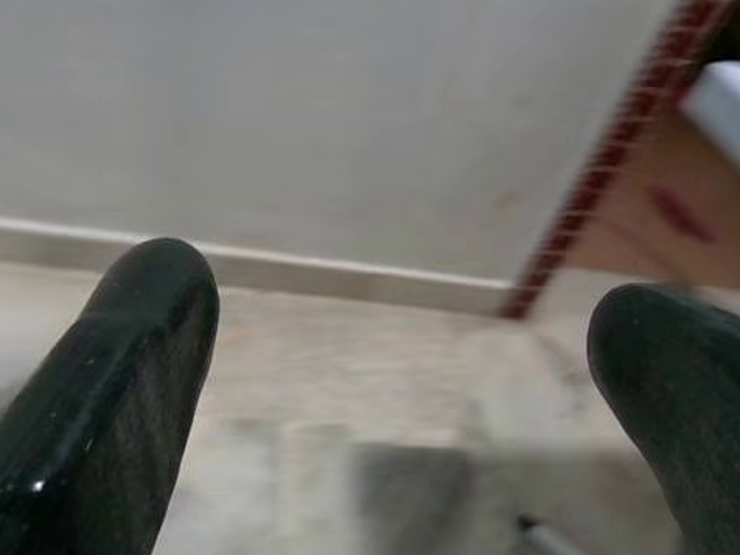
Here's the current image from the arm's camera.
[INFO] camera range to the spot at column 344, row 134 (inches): 38.0
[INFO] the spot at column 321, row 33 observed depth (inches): 33.9
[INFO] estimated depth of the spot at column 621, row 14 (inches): 35.3
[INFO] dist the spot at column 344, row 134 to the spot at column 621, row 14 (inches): 17.3
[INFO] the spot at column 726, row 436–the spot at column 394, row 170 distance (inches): 38.2
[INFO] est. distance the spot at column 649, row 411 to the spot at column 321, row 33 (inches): 33.8
